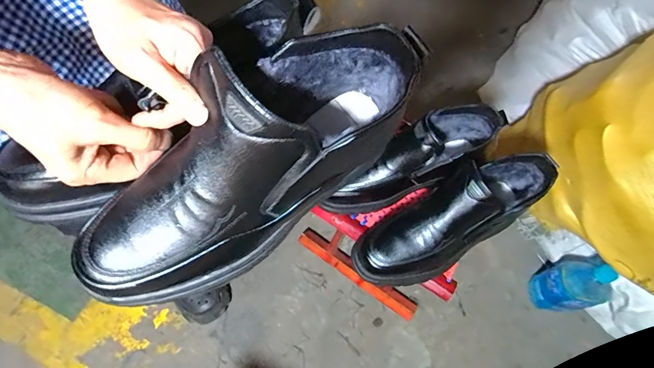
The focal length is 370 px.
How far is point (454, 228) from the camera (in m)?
0.482
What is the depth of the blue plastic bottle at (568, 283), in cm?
76.7
